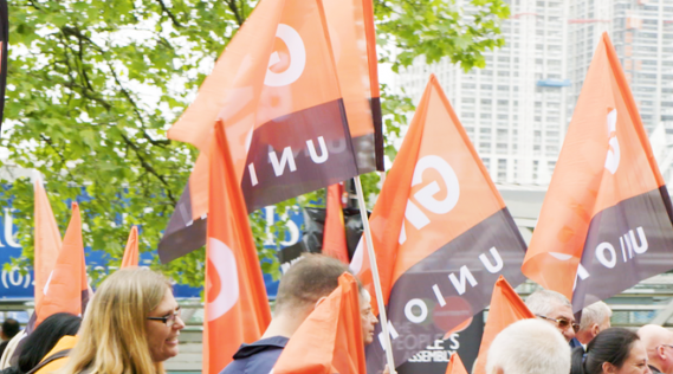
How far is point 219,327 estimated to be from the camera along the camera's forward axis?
4.22 m

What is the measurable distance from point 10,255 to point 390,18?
670cm

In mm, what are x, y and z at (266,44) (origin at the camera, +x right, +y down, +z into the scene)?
(-310, -636, 4731)

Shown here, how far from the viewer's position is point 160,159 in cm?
919

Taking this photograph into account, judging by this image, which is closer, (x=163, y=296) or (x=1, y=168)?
(x=163, y=296)

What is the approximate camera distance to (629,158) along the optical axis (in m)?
4.86

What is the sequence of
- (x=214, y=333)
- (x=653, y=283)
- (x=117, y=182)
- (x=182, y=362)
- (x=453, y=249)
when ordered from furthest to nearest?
(x=653, y=283), (x=182, y=362), (x=117, y=182), (x=453, y=249), (x=214, y=333)

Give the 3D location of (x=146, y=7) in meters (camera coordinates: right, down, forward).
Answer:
(-1.68, -1.59, 9.46)

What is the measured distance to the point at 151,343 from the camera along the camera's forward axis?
352cm

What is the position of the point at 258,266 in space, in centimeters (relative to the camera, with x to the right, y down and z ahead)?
(-32, 33, 436)

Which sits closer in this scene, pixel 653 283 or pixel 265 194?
pixel 265 194

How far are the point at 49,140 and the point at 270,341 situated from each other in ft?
19.5

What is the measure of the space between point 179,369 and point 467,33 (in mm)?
6409

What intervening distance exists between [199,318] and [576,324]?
10446 millimetres

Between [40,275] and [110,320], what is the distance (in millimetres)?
3388

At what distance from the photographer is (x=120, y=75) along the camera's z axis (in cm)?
978

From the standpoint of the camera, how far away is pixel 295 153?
4520mm

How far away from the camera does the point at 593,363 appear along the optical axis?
15.0 feet

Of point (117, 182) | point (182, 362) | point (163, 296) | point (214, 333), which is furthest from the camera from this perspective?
point (182, 362)

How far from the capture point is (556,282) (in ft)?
16.4

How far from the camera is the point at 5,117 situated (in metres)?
8.10

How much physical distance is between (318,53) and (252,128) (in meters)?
0.44

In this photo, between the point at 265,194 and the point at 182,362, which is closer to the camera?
the point at 265,194
